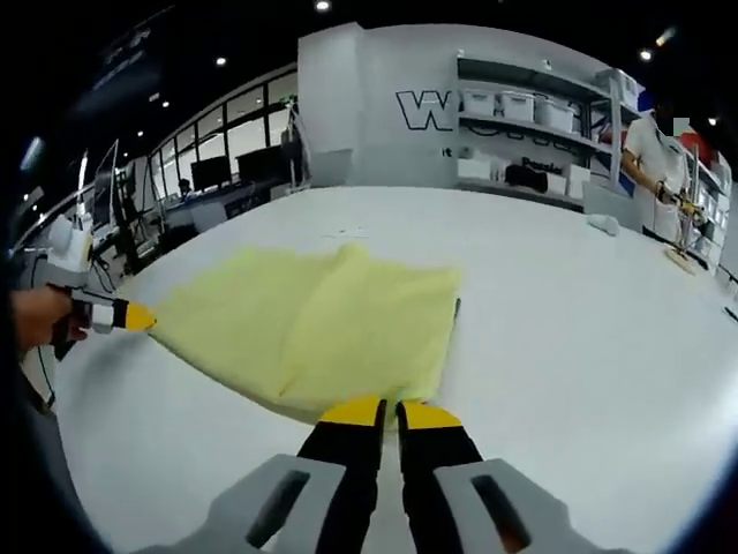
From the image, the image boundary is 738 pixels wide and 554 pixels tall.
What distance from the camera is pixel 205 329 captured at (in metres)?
0.192

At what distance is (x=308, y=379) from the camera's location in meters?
0.150

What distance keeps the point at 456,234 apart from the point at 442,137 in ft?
7.367

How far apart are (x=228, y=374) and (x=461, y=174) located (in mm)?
1959

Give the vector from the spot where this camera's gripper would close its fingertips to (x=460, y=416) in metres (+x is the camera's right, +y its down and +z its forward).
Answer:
(0.038, 0.025, 0.007)

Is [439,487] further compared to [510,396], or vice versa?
[510,396]

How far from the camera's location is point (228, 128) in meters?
2.916

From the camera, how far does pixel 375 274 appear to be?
272mm

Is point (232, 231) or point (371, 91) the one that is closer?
point (232, 231)

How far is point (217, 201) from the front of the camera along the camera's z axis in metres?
1.630

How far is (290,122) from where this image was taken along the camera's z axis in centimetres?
198.2

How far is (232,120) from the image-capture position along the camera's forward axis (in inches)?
111.33

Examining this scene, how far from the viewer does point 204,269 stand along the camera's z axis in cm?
34.1

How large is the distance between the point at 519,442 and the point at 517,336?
0.103 metres

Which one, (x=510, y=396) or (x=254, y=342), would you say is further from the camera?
(x=254, y=342)

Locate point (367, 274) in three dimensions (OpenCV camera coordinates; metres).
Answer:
(-0.017, -0.017, 0.272)

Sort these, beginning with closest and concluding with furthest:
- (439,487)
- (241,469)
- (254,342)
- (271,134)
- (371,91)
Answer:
(439,487), (241,469), (254,342), (371,91), (271,134)

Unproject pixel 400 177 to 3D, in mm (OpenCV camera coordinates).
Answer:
(190, -1197, 2397)

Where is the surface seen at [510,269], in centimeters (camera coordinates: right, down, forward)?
(17.4, -2.7, 30.0)

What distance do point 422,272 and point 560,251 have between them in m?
0.300

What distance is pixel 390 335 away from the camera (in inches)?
7.31

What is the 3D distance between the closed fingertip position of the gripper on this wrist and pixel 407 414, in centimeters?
3.8

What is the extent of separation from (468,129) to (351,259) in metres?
2.453

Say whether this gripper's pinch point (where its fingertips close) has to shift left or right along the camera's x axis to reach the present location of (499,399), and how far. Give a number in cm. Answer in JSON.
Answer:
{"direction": "right", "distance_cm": 6.9}

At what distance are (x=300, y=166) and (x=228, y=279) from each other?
2437 mm

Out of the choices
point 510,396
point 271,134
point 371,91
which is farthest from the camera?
point 271,134

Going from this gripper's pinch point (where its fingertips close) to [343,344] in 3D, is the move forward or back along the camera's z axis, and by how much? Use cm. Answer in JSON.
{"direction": "forward", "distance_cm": 5.1}
